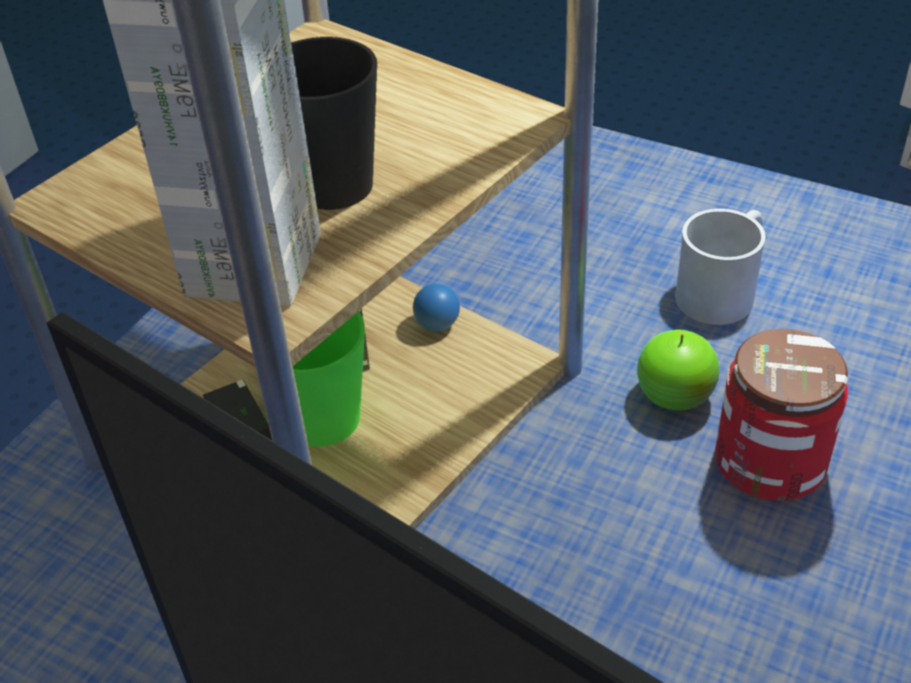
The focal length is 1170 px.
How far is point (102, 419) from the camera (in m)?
0.474
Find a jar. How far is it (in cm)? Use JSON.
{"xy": [781, 413], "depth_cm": 85.4}
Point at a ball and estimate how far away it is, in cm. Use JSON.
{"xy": [436, 307], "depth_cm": 103.2}
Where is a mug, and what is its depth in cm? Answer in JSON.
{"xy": [716, 277], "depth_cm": 103.2}
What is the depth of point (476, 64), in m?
3.025
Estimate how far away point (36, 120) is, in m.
2.923
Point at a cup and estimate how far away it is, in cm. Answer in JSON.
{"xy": [338, 116], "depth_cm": 72.5}
